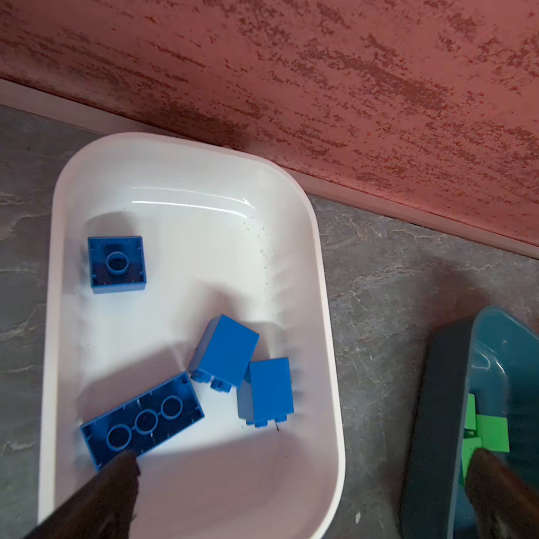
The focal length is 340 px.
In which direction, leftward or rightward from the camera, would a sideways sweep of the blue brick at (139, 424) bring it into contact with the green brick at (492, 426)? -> rightward
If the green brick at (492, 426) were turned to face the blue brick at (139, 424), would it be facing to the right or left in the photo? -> left
